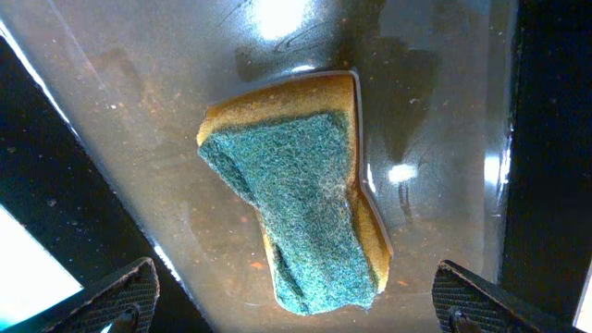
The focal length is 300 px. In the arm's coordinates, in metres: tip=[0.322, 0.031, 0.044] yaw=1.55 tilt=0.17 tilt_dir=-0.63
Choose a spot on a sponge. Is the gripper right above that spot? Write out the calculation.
Sponge: pixel (301, 193)
Where the gripper would land: (297, 236)
Offset right in the picture ≈ 0.001 m
Offset up in the picture ≈ 0.018 m
Picture right, in the arm's axes = (cos(yaw), sin(yaw)) = (cos(1.55), sin(1.55)) = (0.021, 1.000)
Picture up, in the arm's axes = (-sin(yaw), cos(yaw)) = (-1.000, 0.021)
Move = offset right × picture right + offset up × picture up = 0.001 × (0.021, 1.000) + 0.018 × (-1.000, 0.021) = (-0.018, 0.001) m
Goal = tip + move = (0.322, 0.031) + (-0.018, 0.001) = (0.304, 0.032) m
Length of the move = √((-0.018)² + 0.001²) = 0.018 m
Lined up (within 0.02 m)? 0.018 < 0.02, so yes
